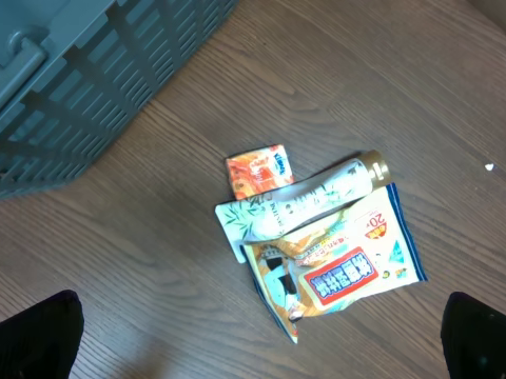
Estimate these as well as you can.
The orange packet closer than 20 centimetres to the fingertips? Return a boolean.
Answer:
False
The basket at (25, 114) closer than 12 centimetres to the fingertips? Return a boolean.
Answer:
False
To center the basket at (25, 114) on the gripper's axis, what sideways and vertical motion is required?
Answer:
14.6 centimetres to the left and 2.2 centimetres up
